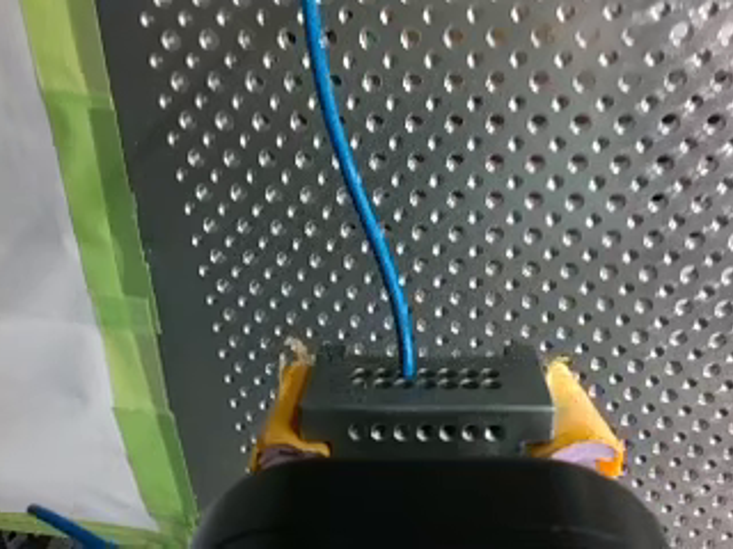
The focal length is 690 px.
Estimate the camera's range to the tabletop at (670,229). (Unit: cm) 33.9 cm.
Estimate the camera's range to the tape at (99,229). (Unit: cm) 41.8 cm.
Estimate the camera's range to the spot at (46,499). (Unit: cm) 56.2 cm.
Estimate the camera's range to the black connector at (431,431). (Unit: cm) 10.9 cm.
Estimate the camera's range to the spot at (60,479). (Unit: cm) 54.5 cm.
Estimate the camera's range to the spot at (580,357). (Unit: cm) 38.6 cm.
